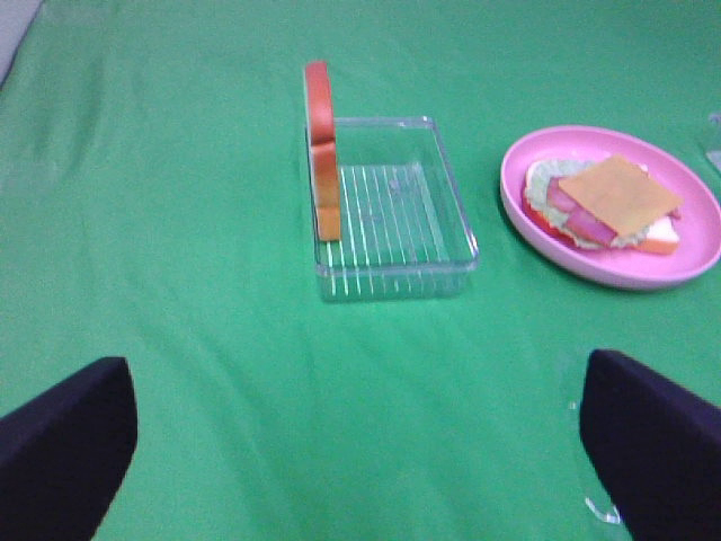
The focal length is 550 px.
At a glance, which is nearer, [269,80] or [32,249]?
[32,249]

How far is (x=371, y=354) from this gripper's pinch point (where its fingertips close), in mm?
317

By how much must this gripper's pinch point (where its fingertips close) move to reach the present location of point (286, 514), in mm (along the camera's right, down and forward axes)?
(-45, 137, 231)

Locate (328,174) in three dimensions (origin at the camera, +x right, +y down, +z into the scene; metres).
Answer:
(-0.024, -0.058, 0.448)

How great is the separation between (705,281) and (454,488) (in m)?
0.32

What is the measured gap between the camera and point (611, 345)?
45.8 centimetres

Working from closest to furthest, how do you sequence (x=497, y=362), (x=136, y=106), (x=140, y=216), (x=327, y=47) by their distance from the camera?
(x=497, y=362), (x=140, y=216), (x=136, y=106), (x=327, y=47)

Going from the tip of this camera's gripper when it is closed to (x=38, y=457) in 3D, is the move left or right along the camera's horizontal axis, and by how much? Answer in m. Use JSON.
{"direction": "left", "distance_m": 0.050}

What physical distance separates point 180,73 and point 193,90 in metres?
0.04

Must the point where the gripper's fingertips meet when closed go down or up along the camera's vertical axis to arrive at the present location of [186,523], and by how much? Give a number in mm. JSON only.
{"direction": "down", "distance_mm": 138}

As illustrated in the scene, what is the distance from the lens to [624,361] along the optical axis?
0.361 ft

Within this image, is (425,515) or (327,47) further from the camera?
(327,47)

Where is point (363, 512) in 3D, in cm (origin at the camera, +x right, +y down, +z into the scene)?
(0.3, 17.0, 35.7)

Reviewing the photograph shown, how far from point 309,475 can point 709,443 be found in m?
0.32

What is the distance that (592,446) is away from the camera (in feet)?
0.38

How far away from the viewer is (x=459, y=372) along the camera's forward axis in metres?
0.43

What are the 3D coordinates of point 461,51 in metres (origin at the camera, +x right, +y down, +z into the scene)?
(0.140, -0.265, 0.761)

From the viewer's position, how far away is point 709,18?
0.90m

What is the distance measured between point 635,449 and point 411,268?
1.109 feet

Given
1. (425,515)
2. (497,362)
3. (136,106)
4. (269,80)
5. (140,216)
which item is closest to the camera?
(425,515)

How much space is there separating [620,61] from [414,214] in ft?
1.47

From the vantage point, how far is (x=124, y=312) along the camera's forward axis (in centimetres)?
44.0

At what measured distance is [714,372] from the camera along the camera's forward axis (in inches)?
17.76

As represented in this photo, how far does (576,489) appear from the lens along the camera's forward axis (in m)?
0.38

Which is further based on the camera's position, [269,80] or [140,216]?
[269,80]

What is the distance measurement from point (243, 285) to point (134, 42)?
419mm

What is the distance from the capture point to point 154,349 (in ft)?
1.38
